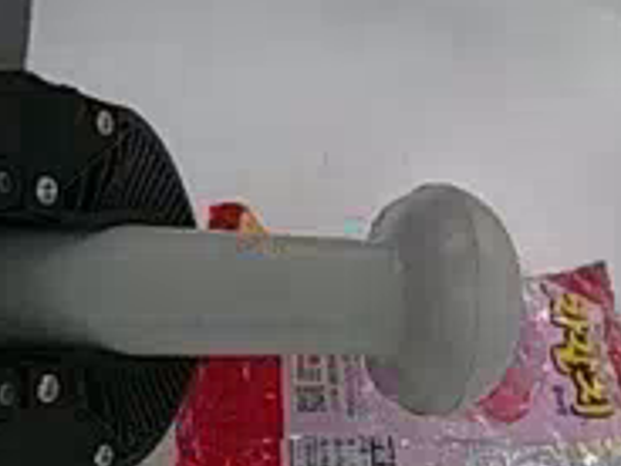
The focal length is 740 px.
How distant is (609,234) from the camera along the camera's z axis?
0.478 meters

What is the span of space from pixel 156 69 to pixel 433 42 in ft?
0.696

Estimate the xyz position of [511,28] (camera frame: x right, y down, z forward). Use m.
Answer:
(0.163, -0.165, 0.586)

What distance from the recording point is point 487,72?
0.536 meters

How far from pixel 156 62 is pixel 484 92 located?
0.229 metres

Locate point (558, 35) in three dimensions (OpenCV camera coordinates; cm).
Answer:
(21.1, -16.8, 61.0)

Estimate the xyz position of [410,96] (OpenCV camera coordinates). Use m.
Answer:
(0.067, -0.089, 0.484)

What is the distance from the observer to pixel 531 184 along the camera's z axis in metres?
0.479

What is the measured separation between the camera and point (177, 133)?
393mm

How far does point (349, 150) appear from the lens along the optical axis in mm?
432

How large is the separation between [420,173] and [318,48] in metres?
0.106

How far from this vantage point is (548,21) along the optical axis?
0.618 meters

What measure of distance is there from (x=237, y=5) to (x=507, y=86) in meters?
0.201

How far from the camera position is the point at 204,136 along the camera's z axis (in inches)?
15.71

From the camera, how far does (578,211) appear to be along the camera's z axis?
480 mm

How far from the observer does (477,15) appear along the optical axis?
0.577m
